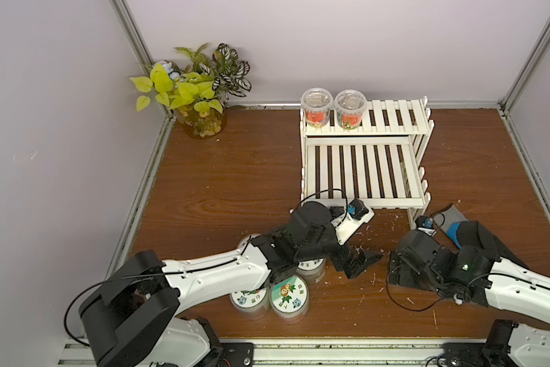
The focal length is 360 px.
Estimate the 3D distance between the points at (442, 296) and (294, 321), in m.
0.357
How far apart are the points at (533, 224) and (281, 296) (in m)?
0.693
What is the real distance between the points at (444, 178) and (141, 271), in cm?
84.8
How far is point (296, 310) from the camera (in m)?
0.744
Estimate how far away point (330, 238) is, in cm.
71.2
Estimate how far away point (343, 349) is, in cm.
78.1
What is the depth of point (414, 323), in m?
0.806
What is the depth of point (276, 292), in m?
0.766
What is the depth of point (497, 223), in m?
0.952
